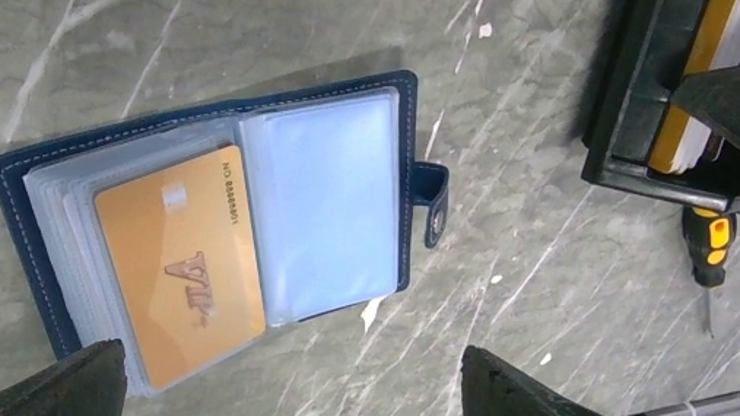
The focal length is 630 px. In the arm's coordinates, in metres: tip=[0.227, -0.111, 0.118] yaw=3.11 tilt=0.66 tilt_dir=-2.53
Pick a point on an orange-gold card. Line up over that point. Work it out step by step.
Orange-gold card: at (174, 216)
Spot straight below the gripper: (163, 224)
Gap right in the image ≈ 0.004 m
Gap up in the image ≈ 0.002 m
Image right, in the arm's axes = (cos(yaw), sin(yaw)) = (cos(3.11), sin(3.11)) = (-1.000, 0.032)
Image up, in the arm's axes = (-sin(yaw), cos(yaw)) = (-0.032, -1.000)
Move = gap right × image right + gap up × image up = 0.004 × (-1.000, 0.032) + 0.002 × (-0.032, -1.000) = (-0.004, -0.002) m
New position = tip + move = (0.227, -0.111) + (-0.004, -0.002) = (0.223, -0.113) m
Distance to move = √((-0.004)² + (-0.002)²) = 0.004 m
Already lined up (within 0.02 m)? 0.004 < 0.02, so yes
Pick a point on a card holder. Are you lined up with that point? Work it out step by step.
Card holder: at (315, 143)
Spot straight below the gripper: (163, 224)
Gap right in the image ≈ 0.064 m
Gap up in the image ≈ 0.017 m
Image right, in the arm's axes = (cos(yaw), sin(yaw)) = (cos(3.11), sin(3.11)) = (-1.000, 0.032)
Image up, in the arm's axes = (-sin(yaw), cos(yaw)) = (-0.032, -1.000)
Move = gap right × image right + gap up × image up = 0.064 × (-1.000, 0.032) + 0.017 × (-0.032, -1.000) = (-0.065, -0.015) m
New position = tip + move = (0.227, -0.111) + (-0.065, -0.015) = (0.162, -0.126) m
Distance to move = √((-0.065)² + (-0.015)²) = 0.067 m
Lined up (within 0.02 m)? 0.067 ≥ 0.02, so no
